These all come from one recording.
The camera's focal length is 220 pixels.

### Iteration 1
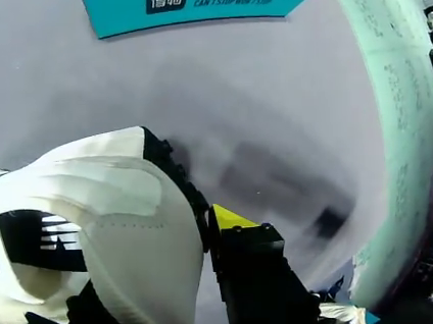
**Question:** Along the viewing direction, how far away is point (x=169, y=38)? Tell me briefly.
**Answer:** Approximately 11.6 inches.

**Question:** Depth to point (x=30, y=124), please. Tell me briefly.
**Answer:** It's about 9.4 inches away.

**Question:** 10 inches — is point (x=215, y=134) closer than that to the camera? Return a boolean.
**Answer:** false

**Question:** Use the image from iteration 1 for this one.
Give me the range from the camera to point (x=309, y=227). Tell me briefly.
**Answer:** It's roughly 15.9 inches from the lens.

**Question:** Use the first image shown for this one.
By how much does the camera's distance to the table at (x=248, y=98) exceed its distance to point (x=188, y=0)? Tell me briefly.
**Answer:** Approximately 4.3 inches.


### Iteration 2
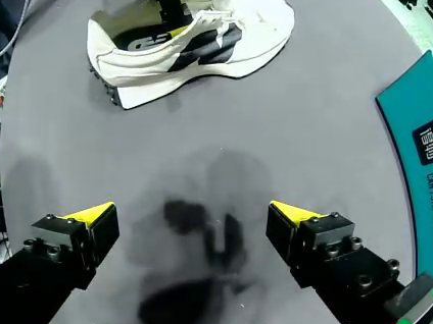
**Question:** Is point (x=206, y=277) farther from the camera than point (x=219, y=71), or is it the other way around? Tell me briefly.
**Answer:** Farther: point (x=219, y=71)

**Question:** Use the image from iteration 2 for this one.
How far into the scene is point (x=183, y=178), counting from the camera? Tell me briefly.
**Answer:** It's roughly 9.6 inches from the lens.

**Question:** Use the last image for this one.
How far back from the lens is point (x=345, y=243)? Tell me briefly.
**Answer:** The depth is 2.8 inches.

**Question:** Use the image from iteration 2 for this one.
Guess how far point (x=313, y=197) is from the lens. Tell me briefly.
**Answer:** 9.7 inches, roughly.

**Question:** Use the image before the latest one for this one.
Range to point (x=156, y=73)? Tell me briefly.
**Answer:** Roughly 11.5 inches.

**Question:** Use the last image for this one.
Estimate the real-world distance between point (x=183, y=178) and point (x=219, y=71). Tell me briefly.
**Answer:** Roughly 5.6 inches.

